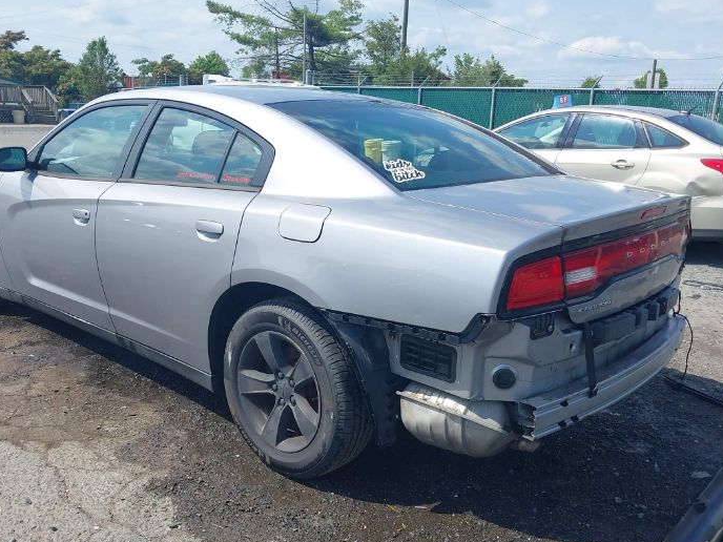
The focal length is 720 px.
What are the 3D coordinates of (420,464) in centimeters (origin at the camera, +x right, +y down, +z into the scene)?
(26, 86, 321)

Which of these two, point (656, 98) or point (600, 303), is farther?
point (656, 98)

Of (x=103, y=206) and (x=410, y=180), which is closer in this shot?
(x=410, y=180)

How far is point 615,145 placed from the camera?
305 inches

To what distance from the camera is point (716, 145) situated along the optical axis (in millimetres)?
7249

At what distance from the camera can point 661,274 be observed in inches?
121

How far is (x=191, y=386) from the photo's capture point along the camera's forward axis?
4.01m

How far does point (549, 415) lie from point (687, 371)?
2.38m

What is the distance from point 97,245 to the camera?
3.71 meters

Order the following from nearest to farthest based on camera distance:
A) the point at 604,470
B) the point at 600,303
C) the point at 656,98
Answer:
1. the point at 600,303
2. the point at 604,470
3. the point at 656,98

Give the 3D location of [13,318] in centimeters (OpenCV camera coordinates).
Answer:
(-247, 34, 505)

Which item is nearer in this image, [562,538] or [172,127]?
[562,538]

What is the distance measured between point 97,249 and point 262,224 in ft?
4.06

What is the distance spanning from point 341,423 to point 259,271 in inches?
27.3

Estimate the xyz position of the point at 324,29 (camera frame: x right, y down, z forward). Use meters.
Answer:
(-2.33, -14.95, 45.36)

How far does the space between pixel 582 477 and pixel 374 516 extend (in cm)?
96

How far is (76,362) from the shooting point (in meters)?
4.30

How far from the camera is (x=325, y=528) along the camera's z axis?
2735 mm

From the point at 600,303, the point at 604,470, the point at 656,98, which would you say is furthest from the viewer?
the point at 656,98

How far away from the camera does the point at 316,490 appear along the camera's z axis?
300cm

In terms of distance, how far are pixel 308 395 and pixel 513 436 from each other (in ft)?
2.85

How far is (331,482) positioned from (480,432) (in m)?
0.84

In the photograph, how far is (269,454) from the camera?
3.07 metres
